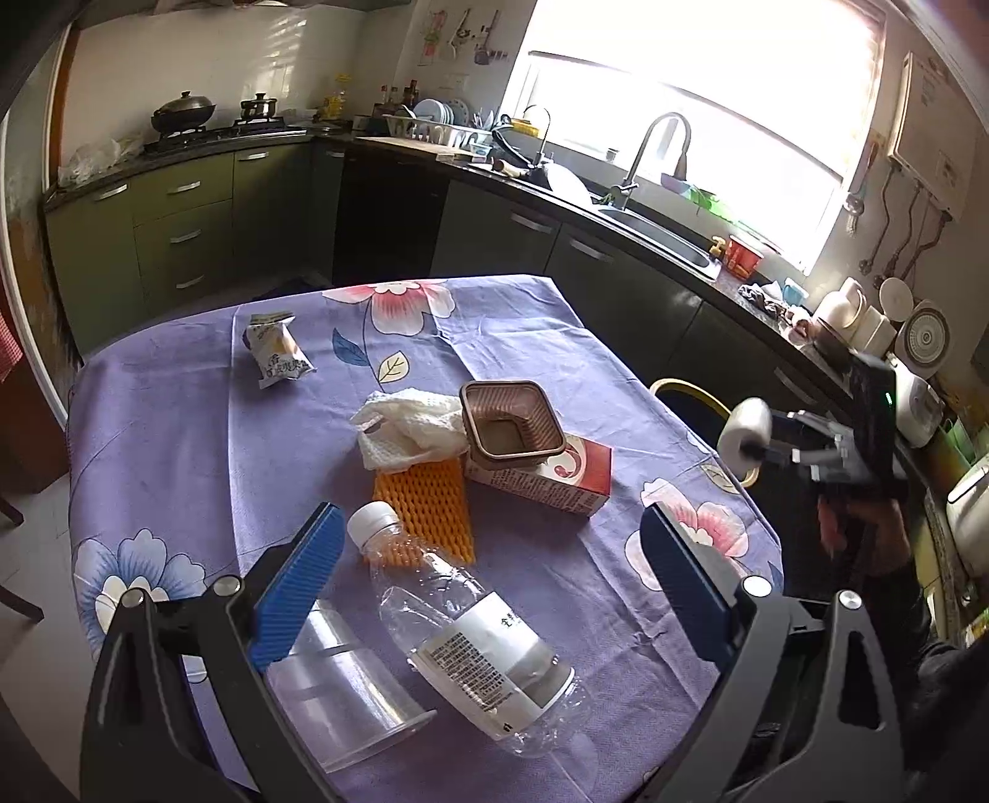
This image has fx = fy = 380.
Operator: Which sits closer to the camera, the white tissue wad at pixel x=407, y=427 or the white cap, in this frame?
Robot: The white cap.
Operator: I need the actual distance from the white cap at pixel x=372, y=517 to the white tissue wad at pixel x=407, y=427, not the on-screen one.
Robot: About 8.1 cm.
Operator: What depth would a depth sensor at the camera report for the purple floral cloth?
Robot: About 22.6 cm.
